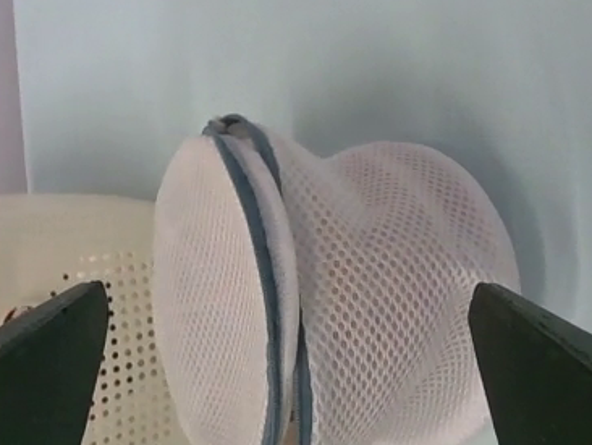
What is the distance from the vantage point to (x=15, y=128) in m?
0.89

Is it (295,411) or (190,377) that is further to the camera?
(190,377)

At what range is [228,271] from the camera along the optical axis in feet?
0.86

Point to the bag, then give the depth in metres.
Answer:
(397, 296), 0.242 metres

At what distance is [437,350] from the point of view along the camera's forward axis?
253 millimetres

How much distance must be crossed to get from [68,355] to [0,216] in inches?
13.78

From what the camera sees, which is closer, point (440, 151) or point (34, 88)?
point (440, 151)

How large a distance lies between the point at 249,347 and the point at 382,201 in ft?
0.26

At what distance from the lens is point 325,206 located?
24.5cm

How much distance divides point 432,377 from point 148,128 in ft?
1.29

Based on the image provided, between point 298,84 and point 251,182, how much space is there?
7.22 inches

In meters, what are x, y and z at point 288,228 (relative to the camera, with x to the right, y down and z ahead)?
(-0.003, 0.002, 0.232)

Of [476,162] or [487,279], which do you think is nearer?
[487,279]

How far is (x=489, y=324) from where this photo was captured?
5.41 inches

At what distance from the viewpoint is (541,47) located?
280 mm

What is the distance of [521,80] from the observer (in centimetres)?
28.9

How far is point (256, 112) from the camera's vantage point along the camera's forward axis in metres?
0.44

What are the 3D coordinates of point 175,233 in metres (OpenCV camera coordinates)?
(-0.059, 0.006, 0.312)
